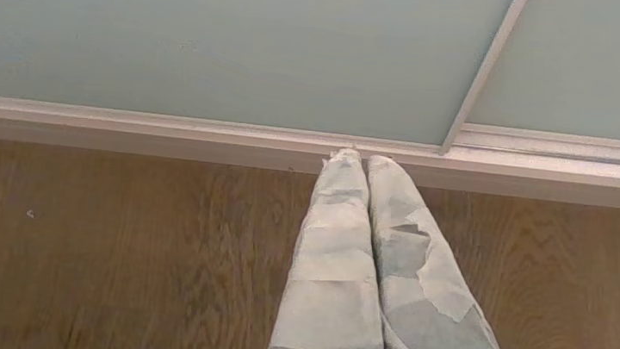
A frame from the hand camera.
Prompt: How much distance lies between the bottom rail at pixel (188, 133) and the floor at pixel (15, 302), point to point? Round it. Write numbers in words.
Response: Thirty-one centimetres.

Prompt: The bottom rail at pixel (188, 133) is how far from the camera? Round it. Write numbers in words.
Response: Seventy-five centimetres.

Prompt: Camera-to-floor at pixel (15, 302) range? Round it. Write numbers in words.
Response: Sixty-nine centimetres.

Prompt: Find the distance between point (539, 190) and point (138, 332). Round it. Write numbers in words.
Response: Fifty-seven centimetres.

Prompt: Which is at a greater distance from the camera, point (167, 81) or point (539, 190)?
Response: Point (539, 190).

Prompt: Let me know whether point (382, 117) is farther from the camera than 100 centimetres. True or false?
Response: False.

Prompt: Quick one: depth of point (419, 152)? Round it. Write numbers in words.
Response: Seventy-four centimetres.

